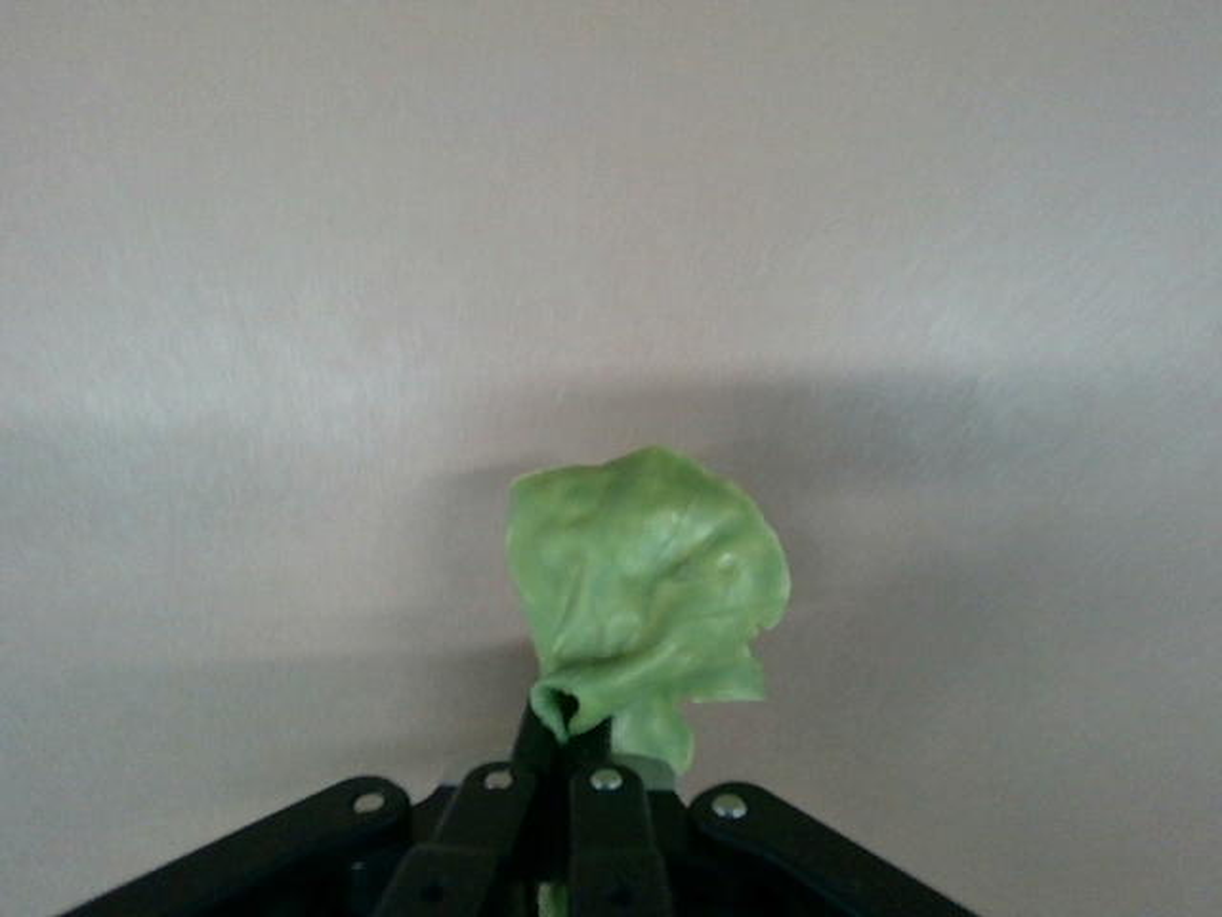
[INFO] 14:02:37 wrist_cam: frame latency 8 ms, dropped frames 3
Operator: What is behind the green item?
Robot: A plain greyish surface with soft shadows is behind it.
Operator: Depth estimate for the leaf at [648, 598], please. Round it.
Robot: 13cm
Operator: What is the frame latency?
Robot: 8 ms
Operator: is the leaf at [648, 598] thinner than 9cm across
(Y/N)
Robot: Y
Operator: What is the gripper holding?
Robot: It is holding a crumpled piece of green leaf that looks like lettuce.
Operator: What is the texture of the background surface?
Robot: It looks like smooth, faintly brushed metal with soft reflections.
